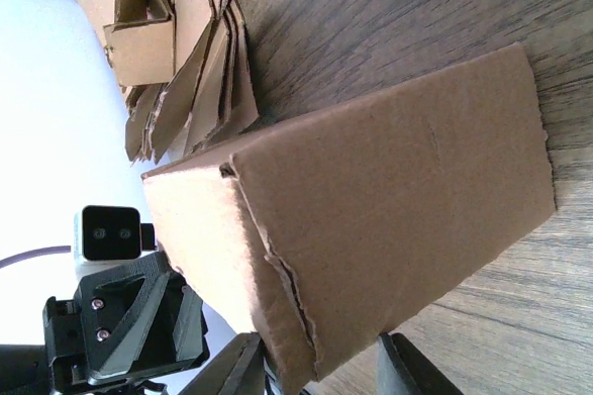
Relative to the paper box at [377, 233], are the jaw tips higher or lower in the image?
The jaw tips are lower in the image.

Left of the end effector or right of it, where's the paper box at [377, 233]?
Right for the paper box at [377, 233].

